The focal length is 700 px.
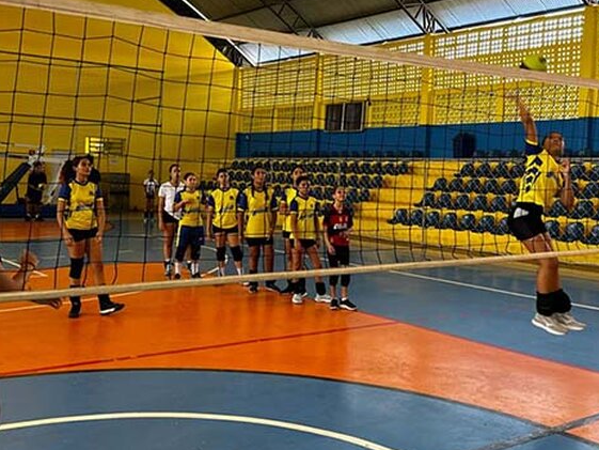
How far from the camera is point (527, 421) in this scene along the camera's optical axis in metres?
4.81

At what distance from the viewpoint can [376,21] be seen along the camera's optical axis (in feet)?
70.1

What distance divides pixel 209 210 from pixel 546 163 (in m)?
6.05

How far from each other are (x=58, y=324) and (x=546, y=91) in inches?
463

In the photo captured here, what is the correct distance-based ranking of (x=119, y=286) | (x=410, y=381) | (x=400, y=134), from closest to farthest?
1. (x=119, y=286)
2. (x=410, y=381)
3. (x=400, y=134)

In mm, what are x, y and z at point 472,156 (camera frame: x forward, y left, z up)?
(16082, -4016, 1590)

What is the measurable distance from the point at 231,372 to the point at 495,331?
3207mm

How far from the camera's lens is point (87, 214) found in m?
7.65

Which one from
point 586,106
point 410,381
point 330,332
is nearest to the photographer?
point 410,381

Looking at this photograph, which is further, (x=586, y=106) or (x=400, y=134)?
(x=400, y=134)

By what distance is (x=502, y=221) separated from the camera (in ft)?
43.5

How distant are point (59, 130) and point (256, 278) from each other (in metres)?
18.9

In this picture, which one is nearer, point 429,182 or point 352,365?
point 352,365

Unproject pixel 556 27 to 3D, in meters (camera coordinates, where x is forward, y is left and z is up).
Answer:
(16.39, -6.14, 4.71)

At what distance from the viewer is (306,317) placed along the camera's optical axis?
807 cm

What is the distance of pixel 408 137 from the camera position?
19684 millimetres

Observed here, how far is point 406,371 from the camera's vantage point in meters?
5.94

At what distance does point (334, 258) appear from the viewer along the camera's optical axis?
865 cm

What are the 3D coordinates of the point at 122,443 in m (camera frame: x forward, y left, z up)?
(4.20, 1.05, -1.29)

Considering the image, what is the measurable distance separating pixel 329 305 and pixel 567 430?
4471 millimetres

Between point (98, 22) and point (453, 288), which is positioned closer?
point (453, 288)

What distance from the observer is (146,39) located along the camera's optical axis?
21.1 meters

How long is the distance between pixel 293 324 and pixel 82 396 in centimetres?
304
